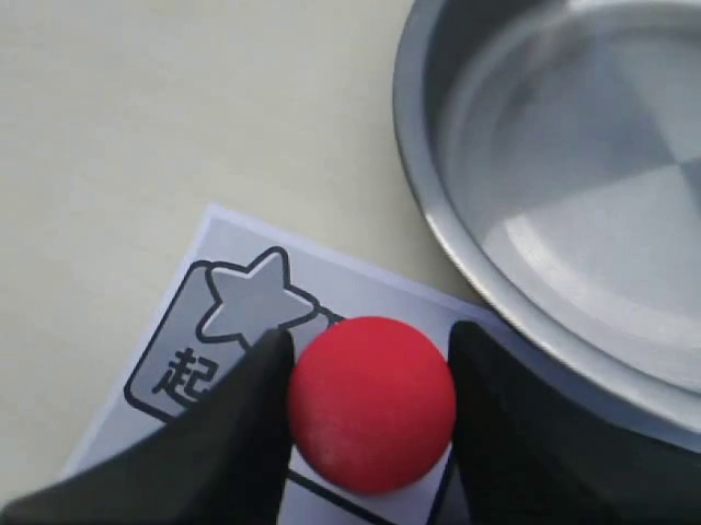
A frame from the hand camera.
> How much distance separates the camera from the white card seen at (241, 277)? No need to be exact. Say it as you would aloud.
eighteen centimetres
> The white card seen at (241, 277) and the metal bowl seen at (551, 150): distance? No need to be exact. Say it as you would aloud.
eleven centimetres
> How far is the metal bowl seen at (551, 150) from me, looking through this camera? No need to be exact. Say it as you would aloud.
eighteen centimetres
